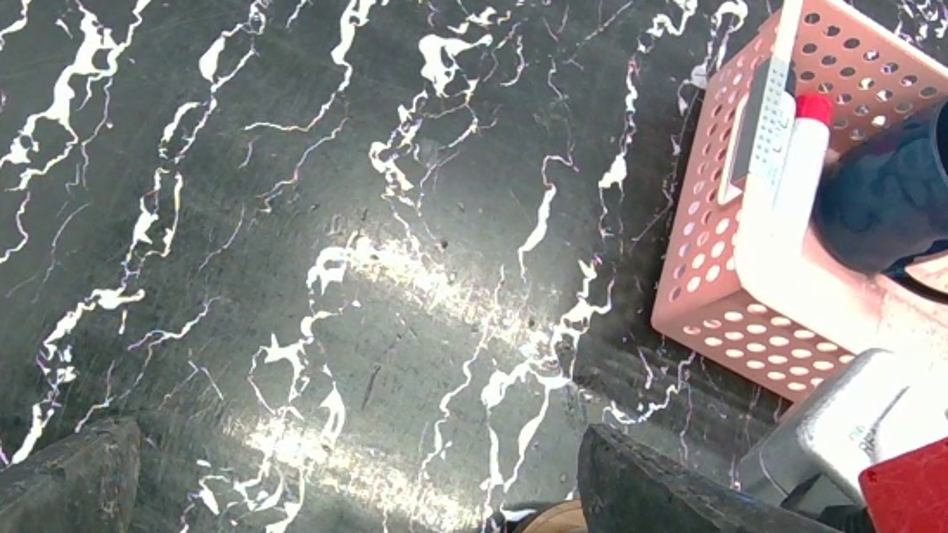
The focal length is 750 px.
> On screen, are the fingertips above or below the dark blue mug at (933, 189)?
In the photo, the fingertips are below the dark blue mug at (933, 189).
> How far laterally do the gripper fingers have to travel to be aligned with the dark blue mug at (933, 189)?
My estimate is 317 millimetres right.
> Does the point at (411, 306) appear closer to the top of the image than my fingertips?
Yes.
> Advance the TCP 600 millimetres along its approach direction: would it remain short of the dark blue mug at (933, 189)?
No.
